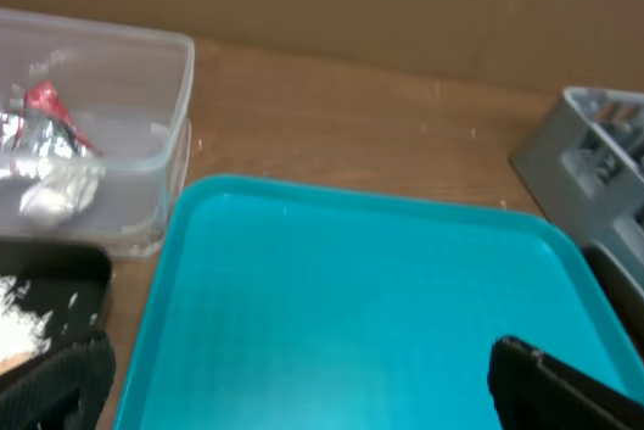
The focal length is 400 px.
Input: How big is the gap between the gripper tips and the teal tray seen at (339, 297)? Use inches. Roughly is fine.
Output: 10 inches
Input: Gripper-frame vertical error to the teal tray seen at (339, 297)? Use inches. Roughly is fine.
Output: 6 inches down
